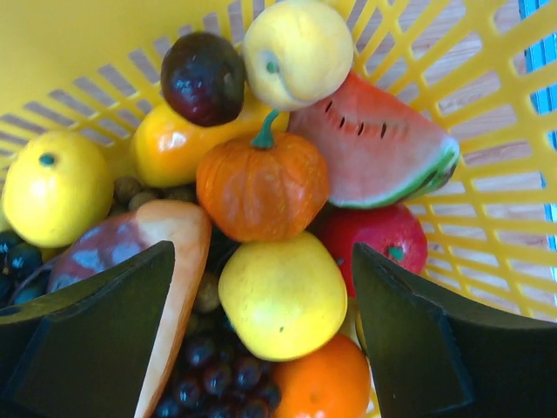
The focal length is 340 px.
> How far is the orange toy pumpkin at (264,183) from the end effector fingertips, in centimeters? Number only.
3.8
